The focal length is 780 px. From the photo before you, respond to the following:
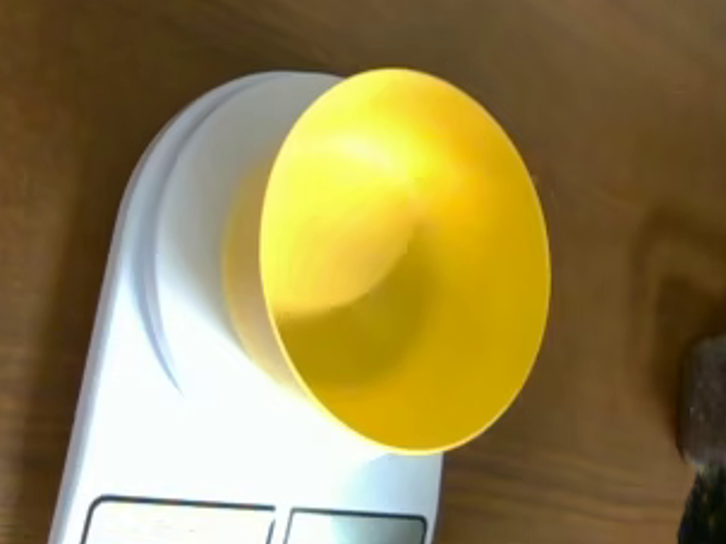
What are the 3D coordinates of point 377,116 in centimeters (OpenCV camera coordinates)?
(0.5, -5.4, 26.7)

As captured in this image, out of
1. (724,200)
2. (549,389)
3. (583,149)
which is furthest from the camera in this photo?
(724,200)

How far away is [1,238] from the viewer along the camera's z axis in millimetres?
246

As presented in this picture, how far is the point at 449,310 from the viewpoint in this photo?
0.973 feet

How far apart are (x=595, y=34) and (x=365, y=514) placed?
12.56 inches

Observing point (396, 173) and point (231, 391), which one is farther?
point (396, 173)

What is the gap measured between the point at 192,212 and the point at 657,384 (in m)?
0.334

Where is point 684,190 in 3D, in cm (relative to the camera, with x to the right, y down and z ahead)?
(21.0, -5.4, 51.6)

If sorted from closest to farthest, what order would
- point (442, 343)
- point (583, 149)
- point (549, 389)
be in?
point (442, 343)
point (549, 389)
point (583, 149)

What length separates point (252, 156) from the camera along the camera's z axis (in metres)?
0.260

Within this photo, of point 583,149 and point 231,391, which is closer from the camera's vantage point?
point 231,391

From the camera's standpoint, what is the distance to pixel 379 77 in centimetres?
24.1

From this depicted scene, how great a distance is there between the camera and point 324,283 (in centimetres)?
27.5

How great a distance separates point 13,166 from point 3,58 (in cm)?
3.6

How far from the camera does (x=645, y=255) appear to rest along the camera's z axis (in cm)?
48.0

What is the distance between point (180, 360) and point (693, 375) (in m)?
0.353

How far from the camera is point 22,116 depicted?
0.252 m

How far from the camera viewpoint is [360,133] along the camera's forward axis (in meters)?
0.276

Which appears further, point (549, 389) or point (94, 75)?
point (549, 389)

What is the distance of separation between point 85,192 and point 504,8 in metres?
0.257

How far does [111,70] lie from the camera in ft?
0.896

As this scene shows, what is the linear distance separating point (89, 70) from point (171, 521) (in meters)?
0.156

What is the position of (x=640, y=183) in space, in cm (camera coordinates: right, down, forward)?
(17.1, -5.5, 48.3)
